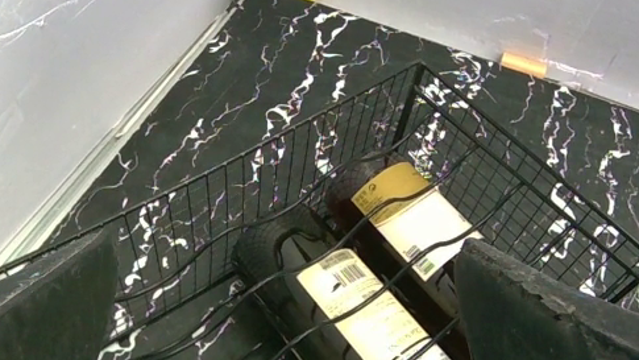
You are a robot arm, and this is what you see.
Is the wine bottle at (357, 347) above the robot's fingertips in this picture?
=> no
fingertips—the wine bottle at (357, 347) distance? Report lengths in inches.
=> 8.2 inches
